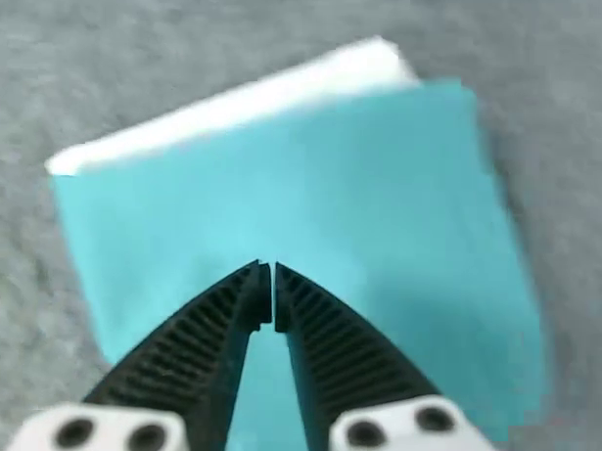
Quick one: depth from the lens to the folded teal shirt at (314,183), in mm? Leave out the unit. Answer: 196
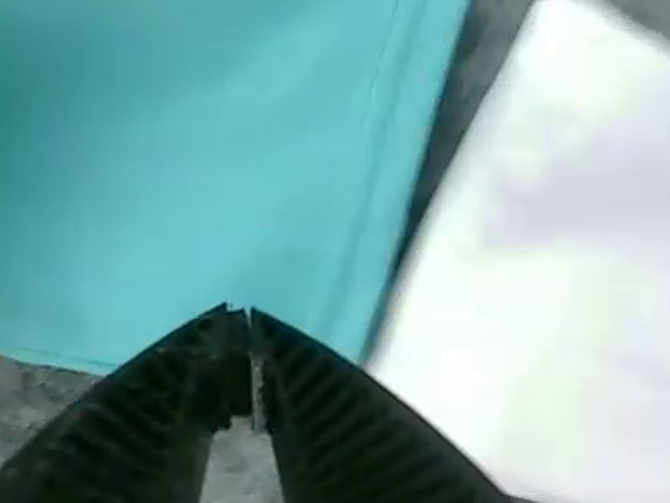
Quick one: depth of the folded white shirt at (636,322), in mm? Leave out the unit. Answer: 231
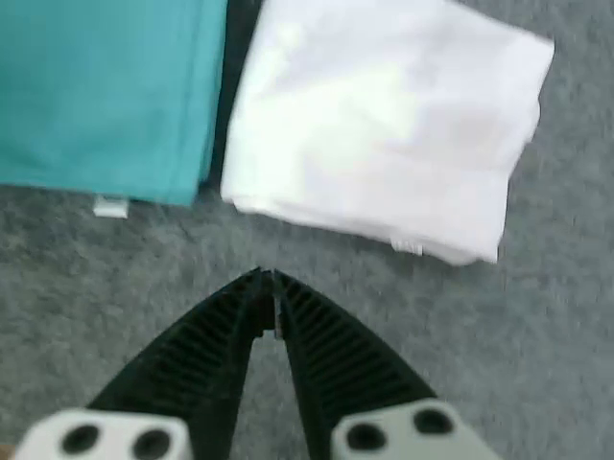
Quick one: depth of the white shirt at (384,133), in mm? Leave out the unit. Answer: 231
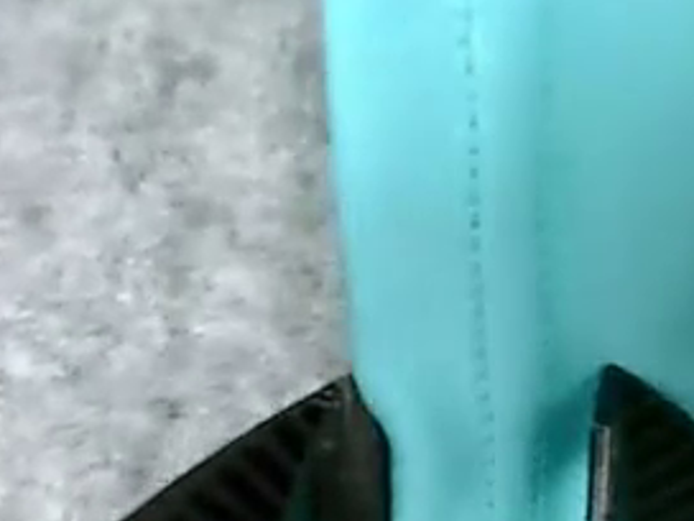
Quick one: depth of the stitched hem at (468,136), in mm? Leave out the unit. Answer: 106
